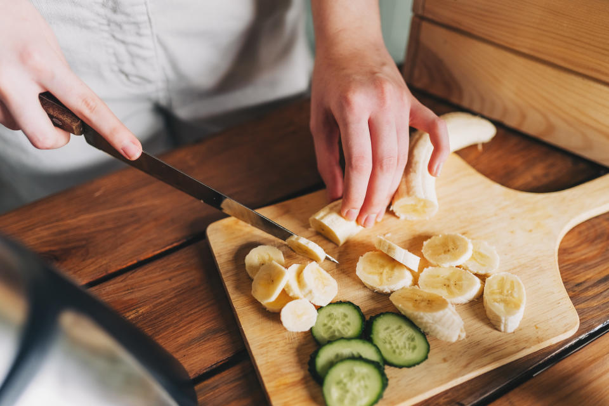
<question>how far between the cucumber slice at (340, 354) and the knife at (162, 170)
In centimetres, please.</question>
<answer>17.3</answer>
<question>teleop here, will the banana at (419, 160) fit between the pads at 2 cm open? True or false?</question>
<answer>False.</answer>
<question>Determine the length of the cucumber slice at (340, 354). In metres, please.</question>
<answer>0.043</answer>
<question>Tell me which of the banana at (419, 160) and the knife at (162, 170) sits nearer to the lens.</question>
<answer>knife</answer>
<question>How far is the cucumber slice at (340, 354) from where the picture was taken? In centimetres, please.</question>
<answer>35.0</answer>
